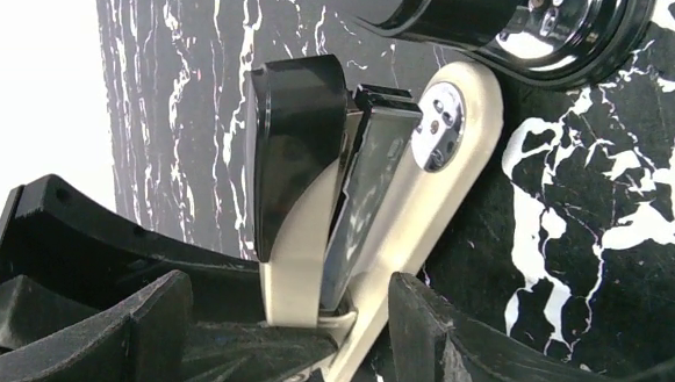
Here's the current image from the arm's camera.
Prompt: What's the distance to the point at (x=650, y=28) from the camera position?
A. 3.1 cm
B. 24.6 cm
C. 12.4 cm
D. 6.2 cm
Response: C. 12.4 cm

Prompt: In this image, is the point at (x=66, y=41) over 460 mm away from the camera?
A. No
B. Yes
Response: B. Yes

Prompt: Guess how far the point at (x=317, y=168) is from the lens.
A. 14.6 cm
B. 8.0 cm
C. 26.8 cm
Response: A. 14.6 cm

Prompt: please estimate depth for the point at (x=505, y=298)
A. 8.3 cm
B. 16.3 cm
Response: B. 16.3 cm

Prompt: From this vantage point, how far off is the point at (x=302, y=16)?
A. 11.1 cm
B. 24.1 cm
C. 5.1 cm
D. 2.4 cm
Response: B. 24.1 cm

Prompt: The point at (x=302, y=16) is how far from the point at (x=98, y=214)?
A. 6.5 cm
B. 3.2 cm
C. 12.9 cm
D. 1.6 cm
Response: C. 12.9 cm

